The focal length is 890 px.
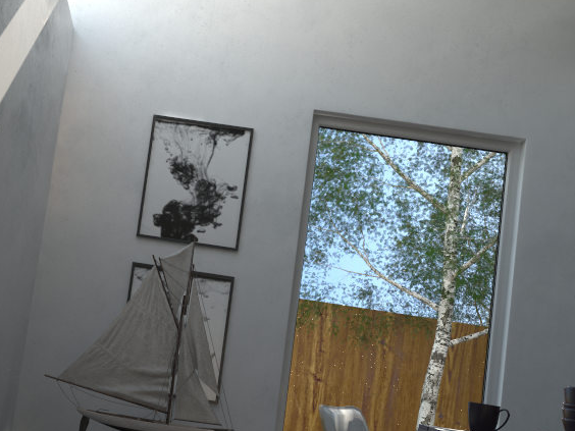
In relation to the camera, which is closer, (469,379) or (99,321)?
(99,321)

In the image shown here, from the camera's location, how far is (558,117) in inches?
176

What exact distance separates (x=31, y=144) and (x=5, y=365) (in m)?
0.90

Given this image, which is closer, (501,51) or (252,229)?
(252,229)

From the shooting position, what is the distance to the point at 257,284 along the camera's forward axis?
163 inches

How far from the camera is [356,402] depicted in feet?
13.8

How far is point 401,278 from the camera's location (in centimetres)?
433

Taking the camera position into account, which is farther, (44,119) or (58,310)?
(58,310)

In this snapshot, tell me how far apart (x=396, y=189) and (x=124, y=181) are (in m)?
1.28

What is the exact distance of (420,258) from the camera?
4.36 meters

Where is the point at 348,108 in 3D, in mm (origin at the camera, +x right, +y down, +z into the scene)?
(274, -498, 4318)

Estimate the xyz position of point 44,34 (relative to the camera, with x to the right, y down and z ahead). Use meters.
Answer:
(-0.92, -0.70, 3.32)

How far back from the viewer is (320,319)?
13.9ft

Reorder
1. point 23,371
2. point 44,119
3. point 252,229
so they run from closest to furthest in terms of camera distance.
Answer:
point 44,119 < point 23,371 < point 252,229

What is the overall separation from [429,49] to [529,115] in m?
0.55

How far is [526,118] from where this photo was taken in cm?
444

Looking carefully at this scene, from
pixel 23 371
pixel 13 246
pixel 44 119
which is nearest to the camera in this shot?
pixel 13 246

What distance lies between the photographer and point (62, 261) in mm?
4009

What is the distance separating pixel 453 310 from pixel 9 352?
2064mm

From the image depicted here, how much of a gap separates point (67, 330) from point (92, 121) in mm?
988

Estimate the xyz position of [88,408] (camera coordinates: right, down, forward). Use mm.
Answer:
(-904, 875, 3933)

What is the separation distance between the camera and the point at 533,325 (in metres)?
4.30

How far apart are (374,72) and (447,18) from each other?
17.1 inches
